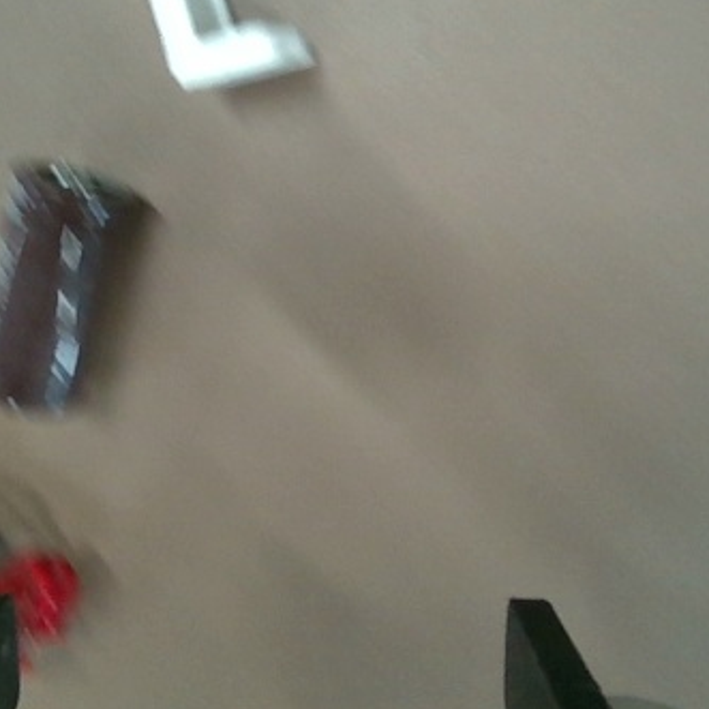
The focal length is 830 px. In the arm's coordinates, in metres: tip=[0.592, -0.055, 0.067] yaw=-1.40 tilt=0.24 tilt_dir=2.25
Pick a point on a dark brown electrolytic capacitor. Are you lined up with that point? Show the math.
Dark brown electrolytic capacitor: at (65, 213)
Where the gripper would land: (328, 498)
Gap right in the picture ≈ -0.062 m
Gap up in the picture ≈ 0.082 m
Picture right, in the arm's axes = (cos(yaw), sin(yaw)) = (cos(-1.40), sin(-1.40)) = (0.170, -0.985)
Picture up, in the arm's axes = (-sin(yaw), cos(yaw)) = (0.985, 0.170)
Move = gap right * picture right + gap up * picture up = -0.062 * (0.170, -0.985) + 0.082 * (0.985, 0.170) = (0.070, 0.075) m
Target = tip + move = (0.592, -0.055) + (0.070, 0.075) = (0.662, 0.020) m
Distance to move = sqrt(0.070^2 + 0.075^2) = 0.103 m
Lined up (within 0.02 m)? 0.103 >= 0.02, so no
